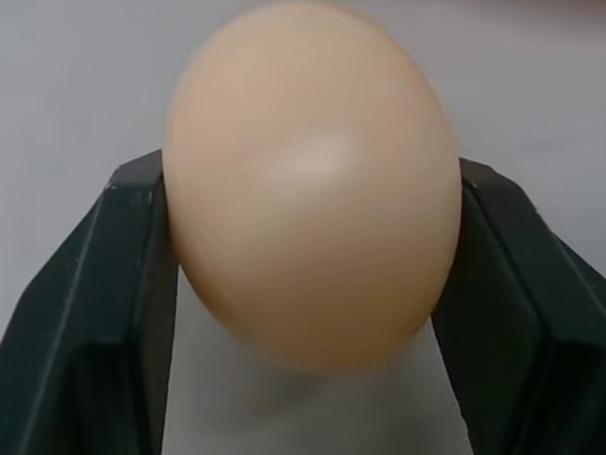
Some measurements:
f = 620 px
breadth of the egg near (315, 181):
3.6cm
